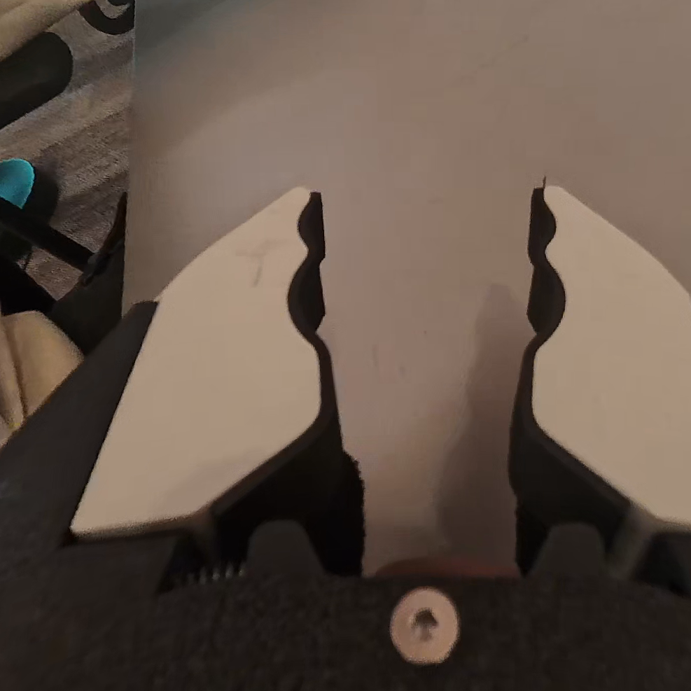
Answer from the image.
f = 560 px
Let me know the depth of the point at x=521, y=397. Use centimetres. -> That's 7.6 centimetres.
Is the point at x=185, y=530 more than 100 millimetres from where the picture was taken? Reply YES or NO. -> NO
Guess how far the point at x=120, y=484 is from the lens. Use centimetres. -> The point at x=120, y=484 sits about 7.3 centimetres away.
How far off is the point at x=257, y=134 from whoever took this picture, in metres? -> The point at x=257, y=134 sits about 0.279 metres away.
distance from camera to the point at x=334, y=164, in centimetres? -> Maybe 24.6 centimetres.
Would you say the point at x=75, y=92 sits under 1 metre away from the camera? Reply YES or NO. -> NO
